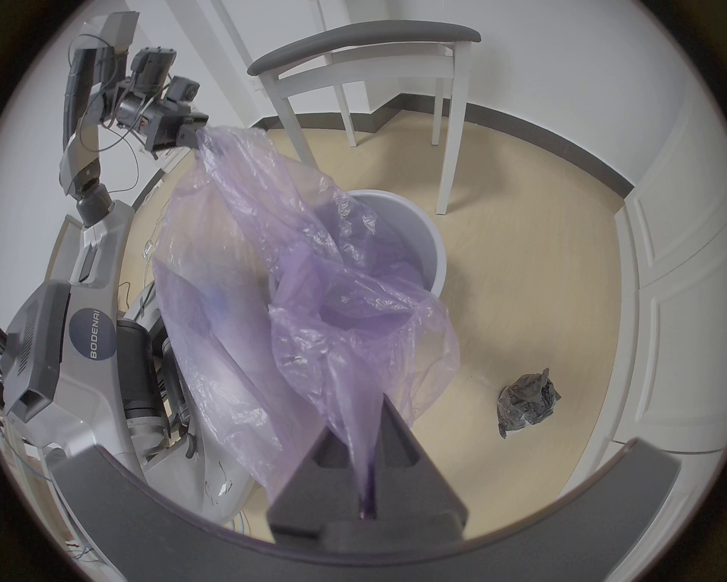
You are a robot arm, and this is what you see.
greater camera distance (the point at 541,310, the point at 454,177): point at 454,177
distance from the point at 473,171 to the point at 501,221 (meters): 0.222
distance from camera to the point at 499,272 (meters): 0.423
